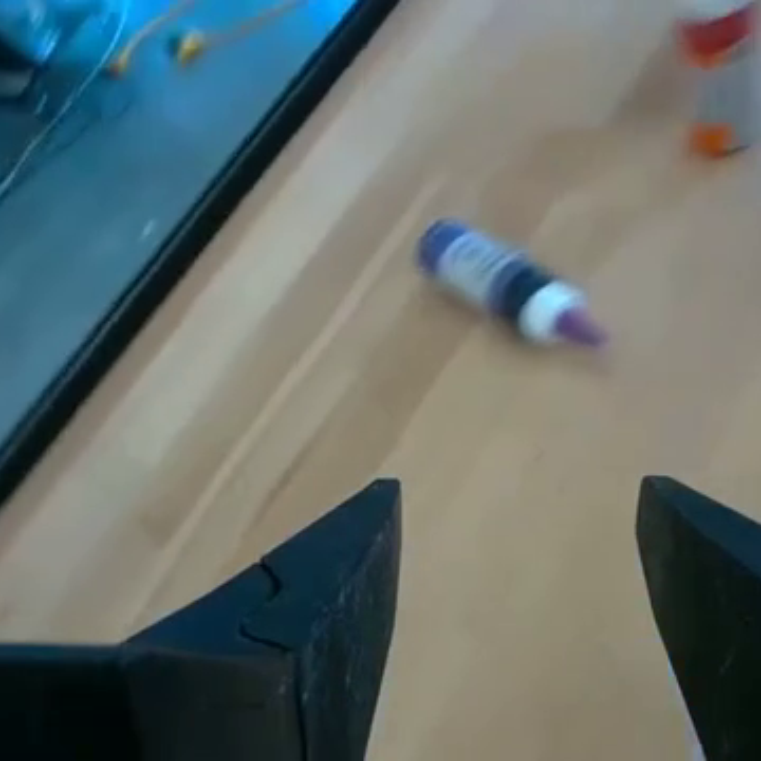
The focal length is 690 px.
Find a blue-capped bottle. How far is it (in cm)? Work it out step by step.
Pixel: (489, 273)
Opposite edges: (497, 315), (531, 261)
Span in pixels = √((531 - 497)² + (315 - 261)²) = 64 px
Real span ≈ 3.2 cm
Distance = focal length · real span / span in pixels = 690 · 3.2 / 64 = 34.5 cm
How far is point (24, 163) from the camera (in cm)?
265.5
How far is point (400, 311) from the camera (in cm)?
40.3
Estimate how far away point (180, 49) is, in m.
2.596
